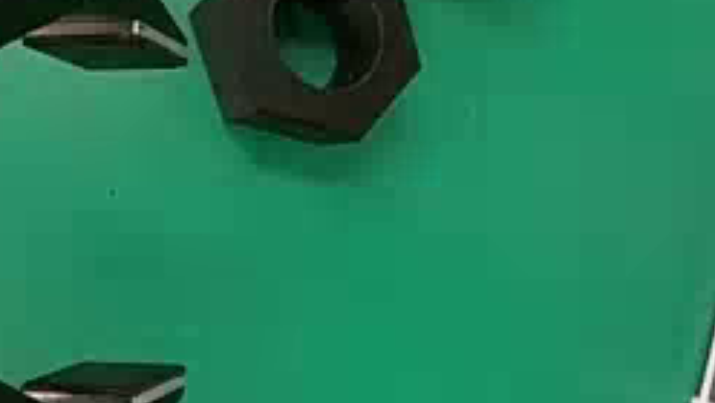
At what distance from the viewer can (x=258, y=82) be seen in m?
0.265

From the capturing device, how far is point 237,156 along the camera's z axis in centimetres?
31.0

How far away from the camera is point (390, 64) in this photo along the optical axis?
28.7 centimetres

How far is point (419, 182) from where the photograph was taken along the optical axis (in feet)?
1.155

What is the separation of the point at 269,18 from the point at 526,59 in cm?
18.3

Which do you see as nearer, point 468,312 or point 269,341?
point 269,341

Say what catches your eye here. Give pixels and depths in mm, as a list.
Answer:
- green tabletop [491,297]: 378 mm
- black hexagonal nut [246,82]: 264 mm

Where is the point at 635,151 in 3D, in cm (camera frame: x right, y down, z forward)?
(20.2, -3.7, 42.9)

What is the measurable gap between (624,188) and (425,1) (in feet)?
0.654

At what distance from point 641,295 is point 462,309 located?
0.164 meters

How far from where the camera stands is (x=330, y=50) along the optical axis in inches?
12.76

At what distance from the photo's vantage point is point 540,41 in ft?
1.268

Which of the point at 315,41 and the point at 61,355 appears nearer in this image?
the point at 61,355

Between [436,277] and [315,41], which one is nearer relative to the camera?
[315,41]

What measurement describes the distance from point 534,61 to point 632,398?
0.262 m

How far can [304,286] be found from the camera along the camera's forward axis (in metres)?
0.326

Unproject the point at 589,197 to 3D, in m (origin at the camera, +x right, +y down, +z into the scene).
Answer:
(0.159, -0.003, 0.411)

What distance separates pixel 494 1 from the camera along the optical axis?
1.213 feet
